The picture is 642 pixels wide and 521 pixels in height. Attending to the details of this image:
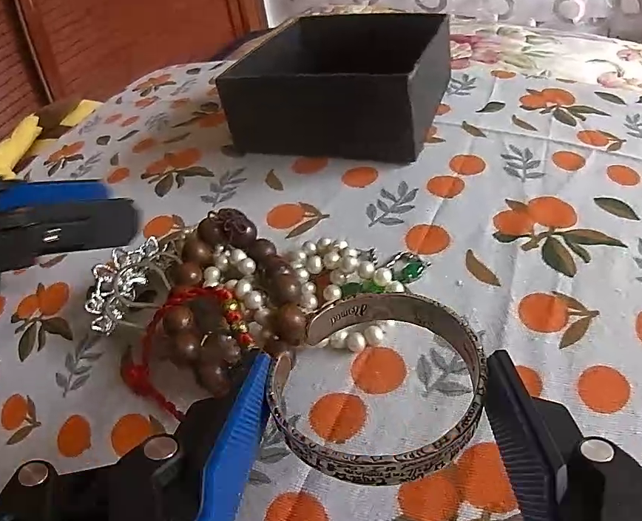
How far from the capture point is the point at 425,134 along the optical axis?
0.889 ft

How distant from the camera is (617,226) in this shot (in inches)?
7.64

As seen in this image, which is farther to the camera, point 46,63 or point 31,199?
point 46,63

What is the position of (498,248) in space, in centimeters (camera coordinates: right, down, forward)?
(8.3, -0.5, 20.2)

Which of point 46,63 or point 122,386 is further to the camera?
point 46,63

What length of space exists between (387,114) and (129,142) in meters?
0.241

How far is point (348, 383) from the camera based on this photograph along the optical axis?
170 millimetres

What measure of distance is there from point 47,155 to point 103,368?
30.9cm

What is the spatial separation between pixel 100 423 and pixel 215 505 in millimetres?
134

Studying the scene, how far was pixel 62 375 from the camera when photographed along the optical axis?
0.650 feet

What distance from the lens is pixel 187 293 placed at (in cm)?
18.1

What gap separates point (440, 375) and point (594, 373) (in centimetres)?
6.1

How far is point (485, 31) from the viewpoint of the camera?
115.3 centimetres

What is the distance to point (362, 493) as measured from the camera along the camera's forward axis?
0.454 ft

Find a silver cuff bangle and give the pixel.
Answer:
(381, 392)

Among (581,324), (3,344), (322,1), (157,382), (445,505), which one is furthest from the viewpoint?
(322,1)

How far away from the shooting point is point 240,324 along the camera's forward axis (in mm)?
170

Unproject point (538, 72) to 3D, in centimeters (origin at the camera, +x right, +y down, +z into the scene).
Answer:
(50.6, -44.9, 92.7)
